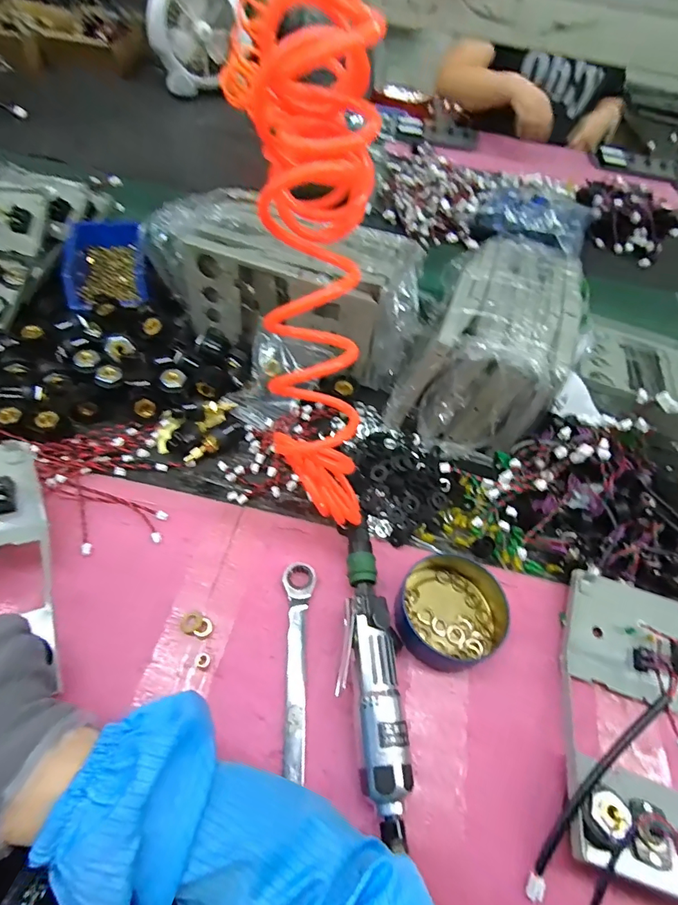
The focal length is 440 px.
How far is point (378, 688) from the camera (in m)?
0.35
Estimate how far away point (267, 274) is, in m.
0.50
